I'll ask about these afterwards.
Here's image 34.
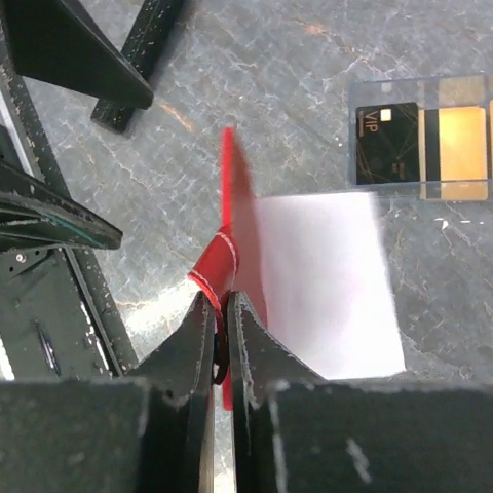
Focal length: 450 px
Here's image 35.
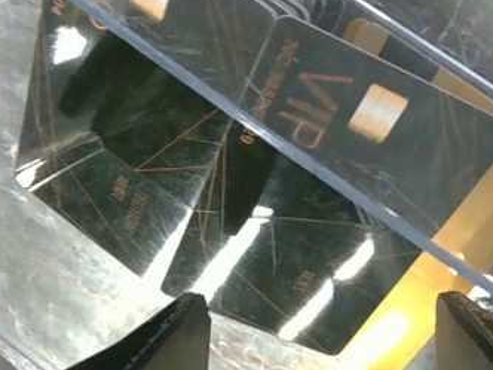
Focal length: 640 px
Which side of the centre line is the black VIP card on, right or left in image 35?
right
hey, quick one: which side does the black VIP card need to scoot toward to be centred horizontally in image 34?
left
